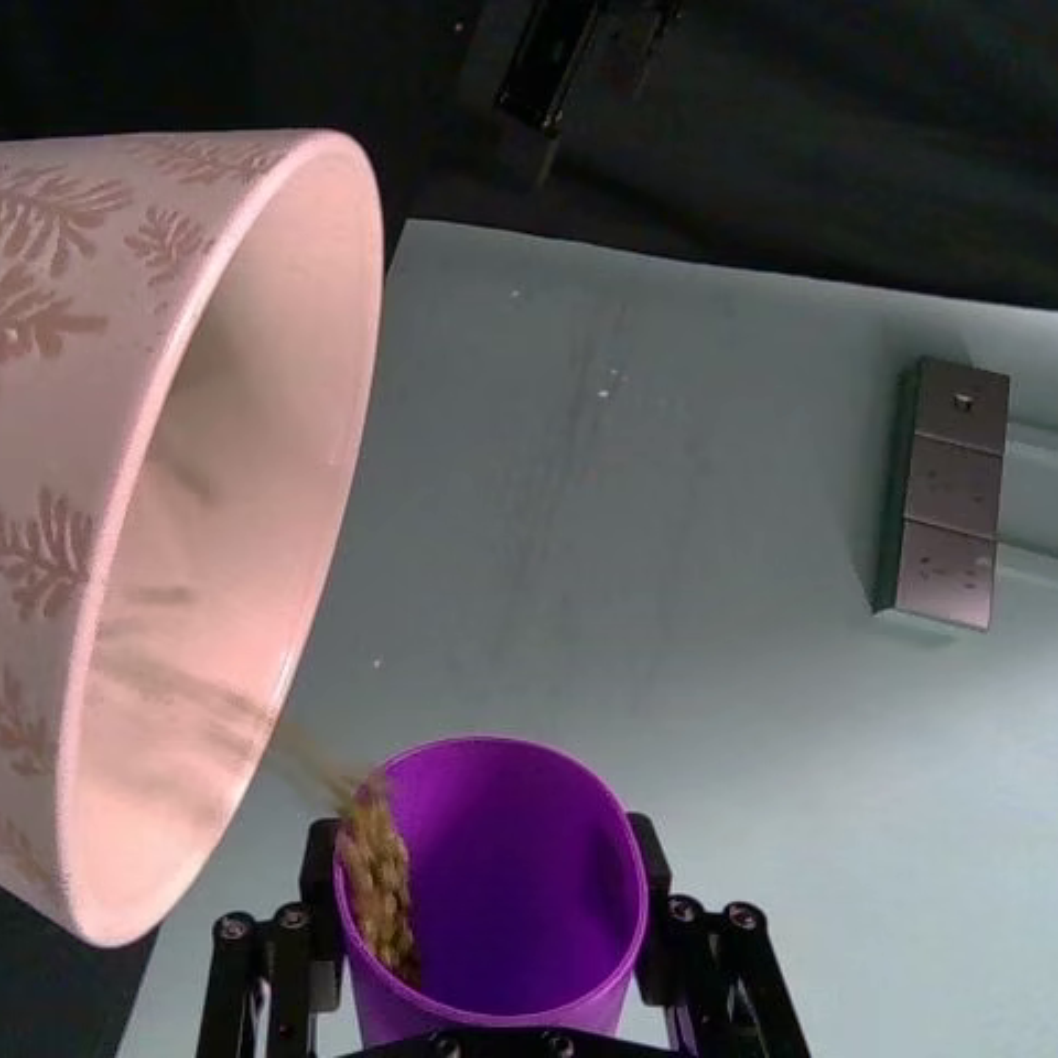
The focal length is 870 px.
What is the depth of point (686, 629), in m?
0.796
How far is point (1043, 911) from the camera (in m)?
0.727
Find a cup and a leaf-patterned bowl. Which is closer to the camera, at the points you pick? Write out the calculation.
Cup: pixel (492, 884), depth ~ 16.4 cm
Leaf-patterned bowl: pixel (49, 554), depth ~ 8.9 cm
Compare the depths: 8.9 < 16.4
Closer: leaf-patterned bowl
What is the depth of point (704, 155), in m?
0.816
